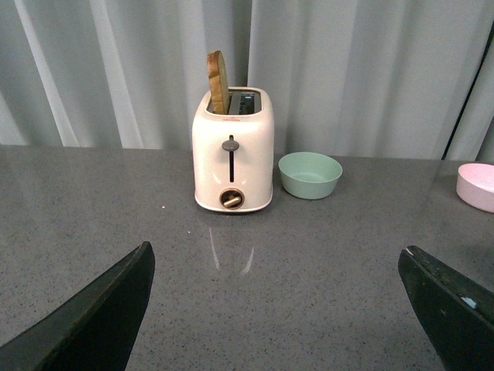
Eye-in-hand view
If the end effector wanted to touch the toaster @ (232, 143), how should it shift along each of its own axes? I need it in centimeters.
2.8 to the left / 9.1 down / 33.0 forward
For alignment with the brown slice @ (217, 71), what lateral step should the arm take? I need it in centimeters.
5.4 to the left
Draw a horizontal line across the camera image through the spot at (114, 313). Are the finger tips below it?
no
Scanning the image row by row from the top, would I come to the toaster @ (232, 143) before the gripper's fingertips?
yes
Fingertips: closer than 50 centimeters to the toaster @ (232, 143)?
yes
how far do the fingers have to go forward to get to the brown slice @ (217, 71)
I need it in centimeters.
42.7
